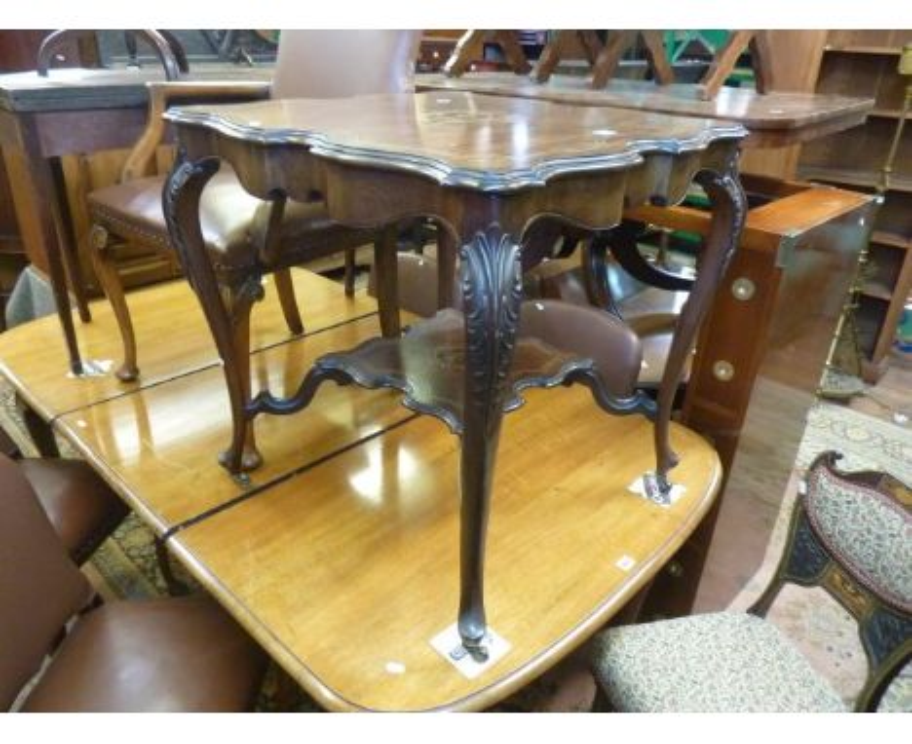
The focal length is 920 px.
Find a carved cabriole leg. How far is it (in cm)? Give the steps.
Location: (482, 404)
Endpoints: (470, 653), (494, 224)
Size in pixels = sqrt((494 - 470)^2 + (653 - 224)^2) = 430 px
Real size: about 51.5 cm
Distance from the camera = focal length * real size / size in pixels = 920 * 51.5 / 430 = 110.2 cm
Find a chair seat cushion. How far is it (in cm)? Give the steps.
Location: (219, 221)
Endpoints: (88, 201), (371, 238)
Size in pixels = sqrt((371 - 88)^2 + (238 - 201)^2) = 285 px
Real size: about 55.2 cm
Distance from the camera = focal length * real size / size in pixels = 920 * 55.2 / 285 = 178.2 cm
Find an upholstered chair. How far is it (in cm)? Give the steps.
Location: (228, 199)
Endpoints: (115, 316), (400, 32)
Size in pixels = sqrt((400 - 115)^2 + (316 - 32)^2) = 402 px
Real size: about 81.6 cm
Distance from the camera = focal length * real size / size in pixels = 920 * 81.6 / 402 = 186.7 cm
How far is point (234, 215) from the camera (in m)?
1.671
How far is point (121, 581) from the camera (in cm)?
202.7
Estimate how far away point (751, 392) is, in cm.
171.5
